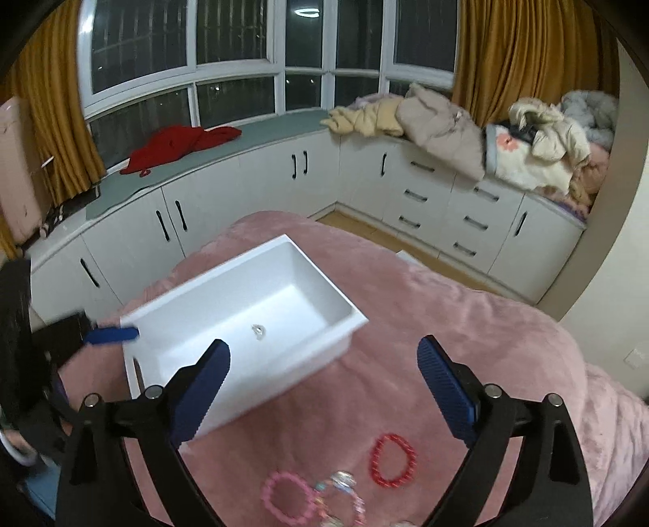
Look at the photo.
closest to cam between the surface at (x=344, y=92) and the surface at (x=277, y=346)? The surface at (x=277, y=346).
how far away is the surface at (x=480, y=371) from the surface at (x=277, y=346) Approximately 30.1 centimetres.
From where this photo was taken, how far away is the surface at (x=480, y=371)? Approximately 27.9 centimetres.
